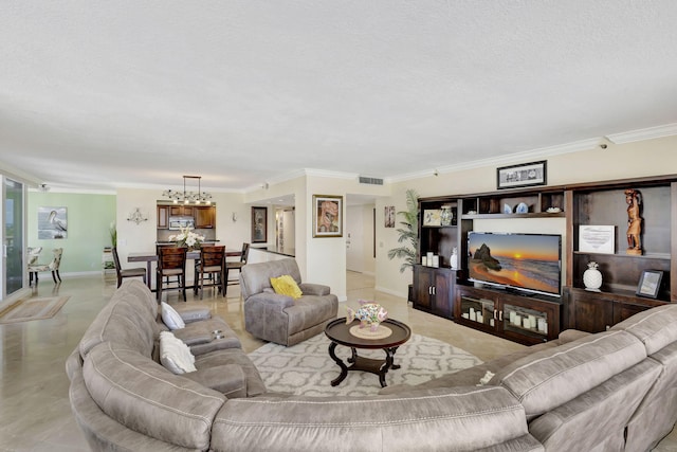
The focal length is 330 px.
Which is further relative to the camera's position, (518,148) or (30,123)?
(518,148)

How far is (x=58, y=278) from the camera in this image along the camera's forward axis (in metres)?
8.20

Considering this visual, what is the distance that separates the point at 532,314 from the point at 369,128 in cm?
309

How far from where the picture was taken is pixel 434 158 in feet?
16.3

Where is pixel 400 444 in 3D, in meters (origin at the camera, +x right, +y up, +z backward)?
(0.19, -0.67, -0.99)

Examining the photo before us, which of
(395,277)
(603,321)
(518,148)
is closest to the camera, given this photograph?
(603,321)

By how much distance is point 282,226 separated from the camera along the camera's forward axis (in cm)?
1265

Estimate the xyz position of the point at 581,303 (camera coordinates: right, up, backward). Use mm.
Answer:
(2696, -857, -3615)

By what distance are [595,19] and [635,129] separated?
102 inches

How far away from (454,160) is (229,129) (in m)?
3.42

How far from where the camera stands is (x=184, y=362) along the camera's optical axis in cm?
212

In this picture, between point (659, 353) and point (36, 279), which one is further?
point (36, 279)

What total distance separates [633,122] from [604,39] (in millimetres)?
2022

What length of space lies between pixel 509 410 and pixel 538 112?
2.74m

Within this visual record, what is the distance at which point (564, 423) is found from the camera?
119 cm

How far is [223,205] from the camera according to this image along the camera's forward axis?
30.3 ft

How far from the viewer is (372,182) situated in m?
6.73

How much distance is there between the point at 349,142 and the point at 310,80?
5.71ft

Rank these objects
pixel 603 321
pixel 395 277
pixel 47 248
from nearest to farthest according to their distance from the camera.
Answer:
pixel 603 321 < pixel 395 277 < pixel 47 248

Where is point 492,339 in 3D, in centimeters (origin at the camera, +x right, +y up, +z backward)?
(206, -151, -436)

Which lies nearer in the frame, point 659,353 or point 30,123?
point 659,353

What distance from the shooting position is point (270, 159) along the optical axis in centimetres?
501

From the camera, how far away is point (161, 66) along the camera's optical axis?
6.76 ft
